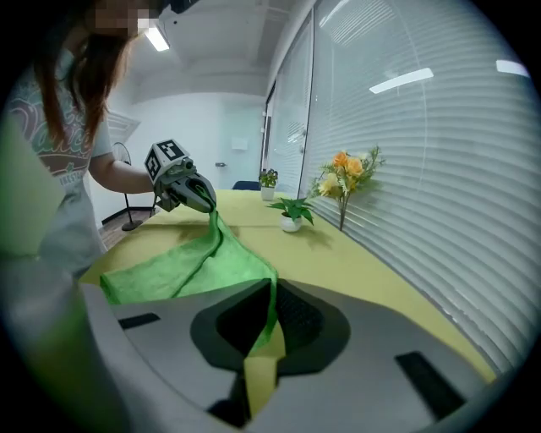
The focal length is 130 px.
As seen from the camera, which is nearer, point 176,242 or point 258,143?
point 176,242

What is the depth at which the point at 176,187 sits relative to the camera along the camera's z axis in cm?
22.6

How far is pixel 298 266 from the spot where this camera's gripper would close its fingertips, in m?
0.12

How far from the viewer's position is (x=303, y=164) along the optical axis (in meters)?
0.64

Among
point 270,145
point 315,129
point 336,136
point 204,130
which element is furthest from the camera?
point 204,130

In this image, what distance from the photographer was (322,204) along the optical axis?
505 millimetres

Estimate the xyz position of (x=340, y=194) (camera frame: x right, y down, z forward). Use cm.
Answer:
(19.0, -6.3, 33.3)

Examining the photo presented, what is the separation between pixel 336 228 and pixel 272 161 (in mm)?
1185

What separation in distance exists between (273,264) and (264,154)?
254.9cm

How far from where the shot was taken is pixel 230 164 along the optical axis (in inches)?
92.13

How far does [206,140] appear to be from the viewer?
210.4 cm

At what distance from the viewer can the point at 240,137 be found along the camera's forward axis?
219.8 cm

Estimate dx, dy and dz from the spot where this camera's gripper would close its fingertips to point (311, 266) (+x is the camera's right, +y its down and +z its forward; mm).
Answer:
(76, 35, 107)

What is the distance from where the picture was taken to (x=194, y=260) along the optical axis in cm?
18.5

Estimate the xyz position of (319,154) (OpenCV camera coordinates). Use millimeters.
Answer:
(209, -280, 513)

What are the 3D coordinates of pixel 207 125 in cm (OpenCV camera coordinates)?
(-127.1, -178.8, 200.5)

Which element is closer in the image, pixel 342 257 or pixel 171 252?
pixel 171 252

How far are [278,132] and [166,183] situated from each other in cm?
125.4

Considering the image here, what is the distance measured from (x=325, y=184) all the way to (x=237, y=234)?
273mm

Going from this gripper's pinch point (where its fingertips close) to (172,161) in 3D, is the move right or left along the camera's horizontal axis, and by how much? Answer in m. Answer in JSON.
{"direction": "left", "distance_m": 0.205}

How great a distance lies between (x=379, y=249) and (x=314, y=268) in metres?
0.20

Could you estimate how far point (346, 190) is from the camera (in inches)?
9.06

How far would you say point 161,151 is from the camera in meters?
0.20

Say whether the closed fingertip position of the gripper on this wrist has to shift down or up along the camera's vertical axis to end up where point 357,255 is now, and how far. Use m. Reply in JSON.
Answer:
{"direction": "down", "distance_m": 0.033}

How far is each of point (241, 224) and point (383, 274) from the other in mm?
356

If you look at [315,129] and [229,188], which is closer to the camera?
[315,129]

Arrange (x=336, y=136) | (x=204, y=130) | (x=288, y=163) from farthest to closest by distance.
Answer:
(x=204, y=130) → (x=288, y=163) → (x=336, y=136)
